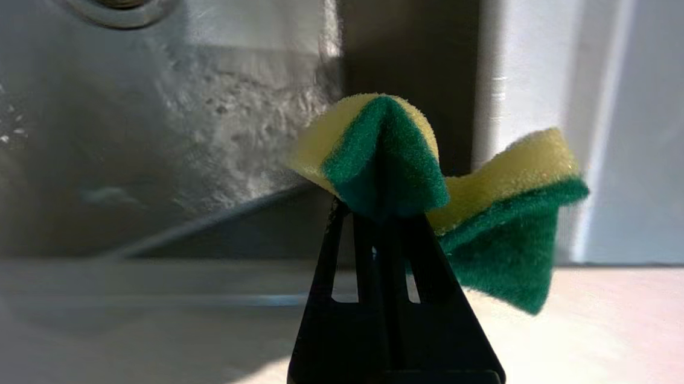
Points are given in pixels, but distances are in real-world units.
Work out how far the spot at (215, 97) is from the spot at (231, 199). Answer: approx 4.7 in
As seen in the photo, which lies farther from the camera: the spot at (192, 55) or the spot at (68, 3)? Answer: That would be the spot at (192, 55).
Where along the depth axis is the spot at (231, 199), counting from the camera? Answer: Roughly 18.4 in.
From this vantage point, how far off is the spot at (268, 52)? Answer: Maybe 18.6 in.
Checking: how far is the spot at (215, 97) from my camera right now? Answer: About 17.4 in.
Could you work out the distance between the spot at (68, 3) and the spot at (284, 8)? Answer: approx 8.8 in
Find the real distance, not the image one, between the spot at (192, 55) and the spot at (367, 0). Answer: Approximately 8.3 in.
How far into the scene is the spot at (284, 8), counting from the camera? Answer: Approximately 18.6 in.
